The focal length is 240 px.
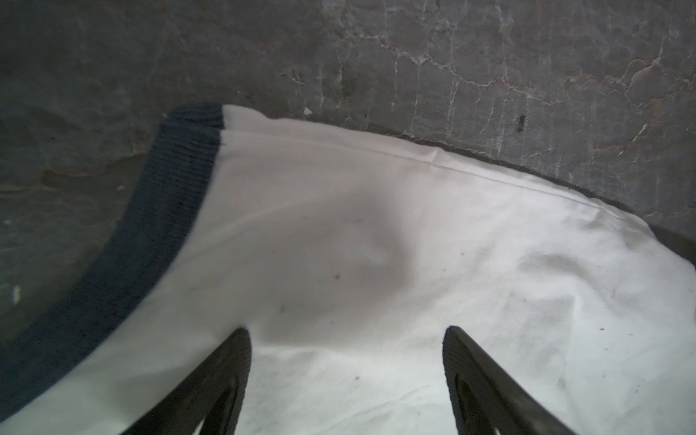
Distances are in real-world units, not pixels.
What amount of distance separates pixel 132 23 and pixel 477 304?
6.83 inches

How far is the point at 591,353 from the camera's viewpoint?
160 mm

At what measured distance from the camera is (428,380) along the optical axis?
0.121 metres

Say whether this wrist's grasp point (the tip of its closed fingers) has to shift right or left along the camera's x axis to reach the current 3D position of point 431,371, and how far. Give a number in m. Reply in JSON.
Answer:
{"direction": "right", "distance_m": 0.042}

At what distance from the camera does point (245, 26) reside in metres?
0.084

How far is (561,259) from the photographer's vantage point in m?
0.142

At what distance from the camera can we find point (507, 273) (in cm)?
12.9

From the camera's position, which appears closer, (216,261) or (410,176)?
(216,261)

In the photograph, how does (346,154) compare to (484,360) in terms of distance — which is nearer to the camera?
(484,360)

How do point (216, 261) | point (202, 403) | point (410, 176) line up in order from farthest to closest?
point (410, 176), point (216, 261), point (202, 403)

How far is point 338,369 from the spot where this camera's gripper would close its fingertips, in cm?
1.8

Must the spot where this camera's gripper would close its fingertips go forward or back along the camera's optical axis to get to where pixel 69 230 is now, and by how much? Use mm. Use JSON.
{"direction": "back", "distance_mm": 21}

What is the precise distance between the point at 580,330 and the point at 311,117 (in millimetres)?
201

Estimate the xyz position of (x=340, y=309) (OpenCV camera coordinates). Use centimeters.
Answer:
(-0.3, 3.9, 10.4)

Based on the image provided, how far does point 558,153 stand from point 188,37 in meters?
0.181

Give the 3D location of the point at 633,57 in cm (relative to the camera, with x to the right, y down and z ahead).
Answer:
(17.8, -9.0, 15.1)

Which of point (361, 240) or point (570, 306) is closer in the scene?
point (361, 240)

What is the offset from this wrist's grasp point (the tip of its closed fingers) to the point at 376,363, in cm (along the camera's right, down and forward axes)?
(1.4, 1.5, 1.7)

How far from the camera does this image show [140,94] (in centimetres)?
7.7

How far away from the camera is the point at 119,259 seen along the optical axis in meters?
0.078

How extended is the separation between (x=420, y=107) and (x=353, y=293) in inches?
3.22

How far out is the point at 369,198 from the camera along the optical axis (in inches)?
4.07

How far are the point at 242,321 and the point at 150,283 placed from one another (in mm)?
33

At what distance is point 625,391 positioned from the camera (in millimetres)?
180

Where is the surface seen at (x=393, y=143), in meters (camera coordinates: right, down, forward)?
(0.020, -0.028, 0.104)

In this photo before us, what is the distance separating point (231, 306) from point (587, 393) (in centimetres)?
23.2

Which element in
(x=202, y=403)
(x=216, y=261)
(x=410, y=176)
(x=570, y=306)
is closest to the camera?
(x=202, y=403)
